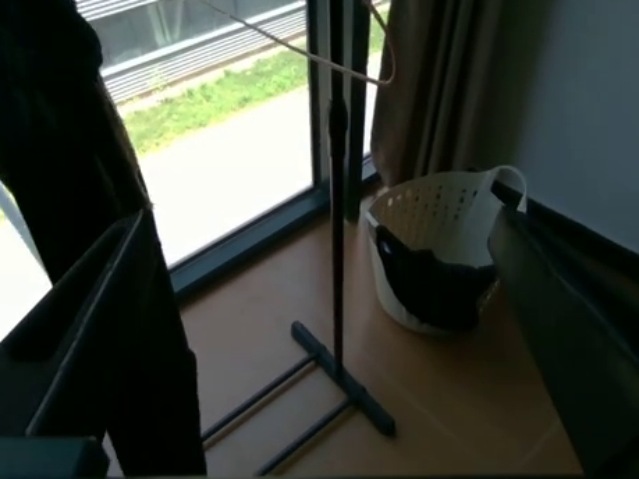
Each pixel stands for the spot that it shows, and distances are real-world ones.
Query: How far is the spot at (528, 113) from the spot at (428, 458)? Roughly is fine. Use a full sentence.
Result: The actual distance between the spot at (528, 113) and the spot at (428, 458) is close to 1.0 m.
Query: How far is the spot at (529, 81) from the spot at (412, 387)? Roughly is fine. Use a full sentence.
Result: The actual distance between the spot at (529, 81) and the spot at (412, 387) is close to 0.9 m.
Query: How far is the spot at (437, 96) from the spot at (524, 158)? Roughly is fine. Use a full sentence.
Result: The actual distance between the spot at (437, 96) and the spot at (524, 158) is close to 0.4 m.
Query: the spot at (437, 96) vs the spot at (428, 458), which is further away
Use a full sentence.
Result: Of the pair the spot at (437, 96) and the spot at (428, 458), the one farther out is the spot at (437, 96).
